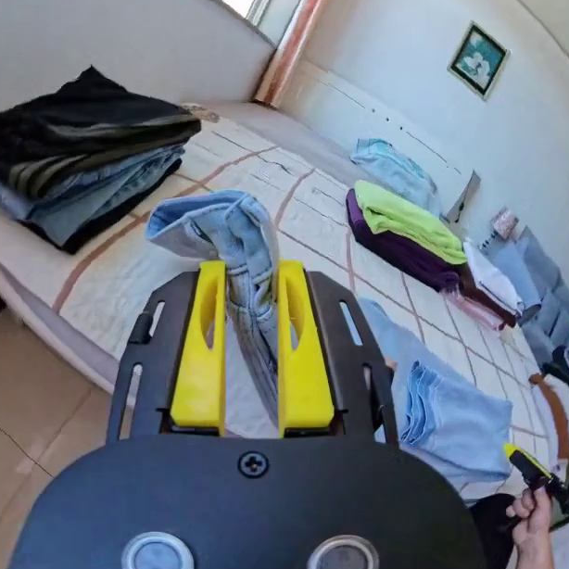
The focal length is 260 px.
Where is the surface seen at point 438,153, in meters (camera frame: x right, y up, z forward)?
(1.964, 1.548, 2.693)

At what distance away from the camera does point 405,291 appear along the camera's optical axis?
0.90 m

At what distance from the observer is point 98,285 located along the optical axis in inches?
14.92

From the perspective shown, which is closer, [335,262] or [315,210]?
[335,262]

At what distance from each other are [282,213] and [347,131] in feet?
8.53

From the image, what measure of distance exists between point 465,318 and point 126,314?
1.27 meters

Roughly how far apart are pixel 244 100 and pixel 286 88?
1.629 ft

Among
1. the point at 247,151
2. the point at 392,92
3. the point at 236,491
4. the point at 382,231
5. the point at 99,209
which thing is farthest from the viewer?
the point at 392,92

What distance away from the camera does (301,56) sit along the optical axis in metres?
2.27

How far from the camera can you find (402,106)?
2.48 metres

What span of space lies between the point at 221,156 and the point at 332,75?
2.49 meters

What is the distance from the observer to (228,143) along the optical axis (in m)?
1.10

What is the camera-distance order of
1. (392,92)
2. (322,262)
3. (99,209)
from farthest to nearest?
(392,92)
(322,262)
(99,209)

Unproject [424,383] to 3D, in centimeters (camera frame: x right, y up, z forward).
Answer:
(34.0, -23.5, 55.9)

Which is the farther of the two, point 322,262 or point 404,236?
point 404,236

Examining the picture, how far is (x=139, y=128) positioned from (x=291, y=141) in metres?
1.56

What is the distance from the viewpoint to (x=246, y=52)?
64.13 inches

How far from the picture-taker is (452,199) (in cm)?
296.2

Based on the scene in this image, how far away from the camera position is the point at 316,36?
213.1 cm

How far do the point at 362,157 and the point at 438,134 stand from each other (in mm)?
1210

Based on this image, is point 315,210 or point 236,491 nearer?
point 236,491

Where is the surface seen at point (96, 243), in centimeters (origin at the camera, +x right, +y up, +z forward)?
(-36.0, 7.7, 41.3)

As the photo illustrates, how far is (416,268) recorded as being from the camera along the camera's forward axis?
999mm
